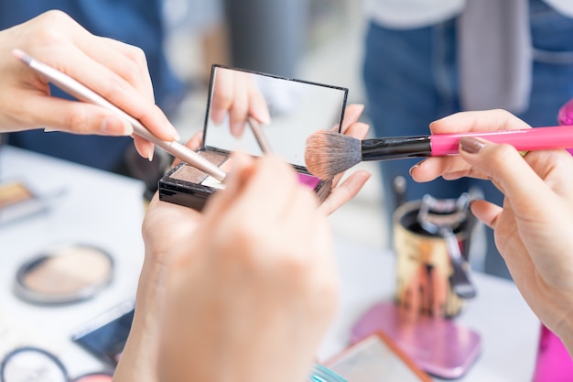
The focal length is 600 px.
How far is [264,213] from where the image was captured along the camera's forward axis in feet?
0.72

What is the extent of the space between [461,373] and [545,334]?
0.26 ft

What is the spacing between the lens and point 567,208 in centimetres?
37

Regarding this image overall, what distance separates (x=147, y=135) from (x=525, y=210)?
24 centimetres

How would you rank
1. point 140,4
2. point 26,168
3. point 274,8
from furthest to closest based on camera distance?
1. point 274,8
2. point 140,4
3. point 26,168

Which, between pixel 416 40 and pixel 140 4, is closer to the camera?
pixel 416 40

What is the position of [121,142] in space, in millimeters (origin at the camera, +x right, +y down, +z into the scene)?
(-294, -86, 1071)

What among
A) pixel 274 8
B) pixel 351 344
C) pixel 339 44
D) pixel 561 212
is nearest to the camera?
pixel 561 212

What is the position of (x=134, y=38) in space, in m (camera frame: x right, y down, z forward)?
(-0.27, -0.26, 1.05)

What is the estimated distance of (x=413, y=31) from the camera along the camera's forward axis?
2.58ft

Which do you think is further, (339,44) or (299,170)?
(339,44)

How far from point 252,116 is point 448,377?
27cm

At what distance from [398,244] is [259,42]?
1175 millimetres

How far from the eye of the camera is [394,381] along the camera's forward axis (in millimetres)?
478

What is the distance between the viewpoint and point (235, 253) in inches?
8.3

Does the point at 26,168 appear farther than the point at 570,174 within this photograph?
Yes

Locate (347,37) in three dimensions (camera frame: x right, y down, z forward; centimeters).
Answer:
(21, -54, 212)

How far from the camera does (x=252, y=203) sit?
0.22 meters

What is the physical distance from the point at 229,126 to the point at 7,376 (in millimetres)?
271

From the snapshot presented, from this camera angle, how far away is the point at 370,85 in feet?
2.90

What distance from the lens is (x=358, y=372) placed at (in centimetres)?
48

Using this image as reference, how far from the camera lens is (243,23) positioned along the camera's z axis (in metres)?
1.62

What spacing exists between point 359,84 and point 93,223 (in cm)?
48
